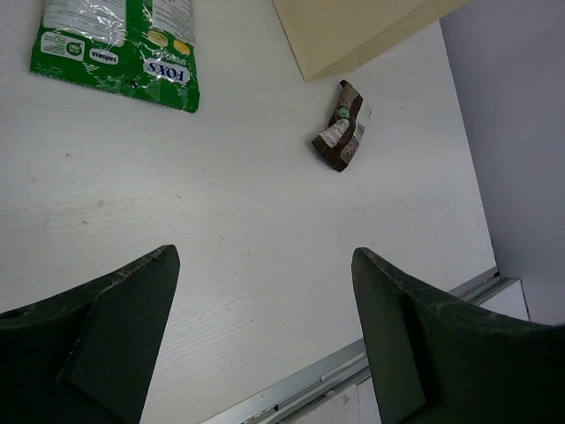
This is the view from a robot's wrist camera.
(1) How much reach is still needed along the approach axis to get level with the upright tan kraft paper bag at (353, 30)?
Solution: 28.8 centimeters
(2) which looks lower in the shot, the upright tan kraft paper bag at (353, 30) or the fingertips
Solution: the fingertips
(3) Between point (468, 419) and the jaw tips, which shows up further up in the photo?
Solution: the jaw tips
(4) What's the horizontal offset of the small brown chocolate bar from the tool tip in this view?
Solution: right by 8.5 centimeters
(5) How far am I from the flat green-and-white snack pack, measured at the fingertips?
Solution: 24.5 centimeters
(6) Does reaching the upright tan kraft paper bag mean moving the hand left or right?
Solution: right
